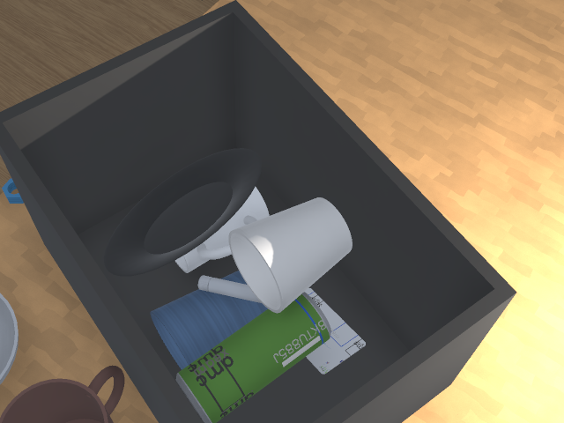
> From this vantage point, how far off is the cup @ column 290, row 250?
60.7 centimetres
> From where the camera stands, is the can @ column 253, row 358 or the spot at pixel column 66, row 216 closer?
the can @ column 253, row 358
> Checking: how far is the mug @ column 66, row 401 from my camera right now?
67.1 centimetres
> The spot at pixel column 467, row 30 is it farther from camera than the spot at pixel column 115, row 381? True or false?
true
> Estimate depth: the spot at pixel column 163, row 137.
79.2 centimetres
